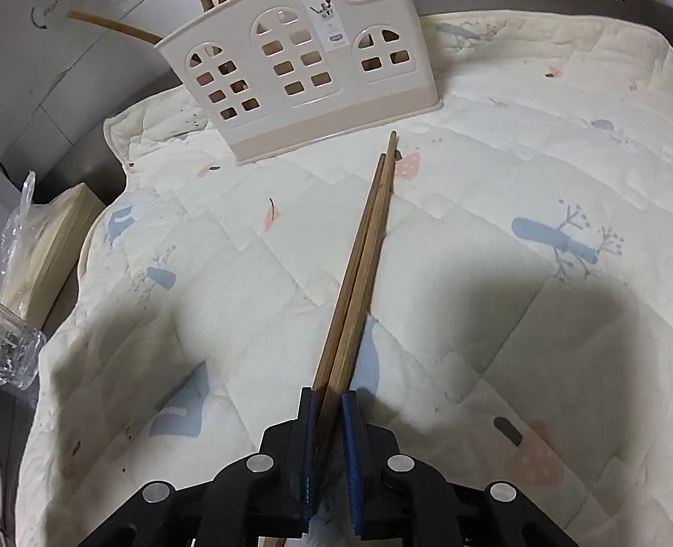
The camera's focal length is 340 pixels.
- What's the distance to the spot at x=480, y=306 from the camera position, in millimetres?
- Approximately 132 millimetres.
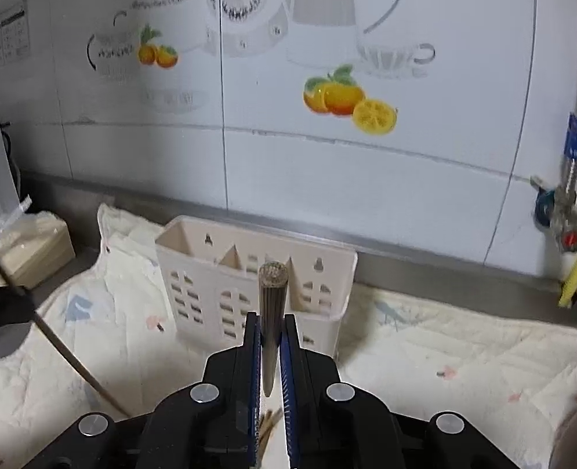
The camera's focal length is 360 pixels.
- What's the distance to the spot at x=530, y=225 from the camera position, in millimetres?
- Approximately 334 millimetres.
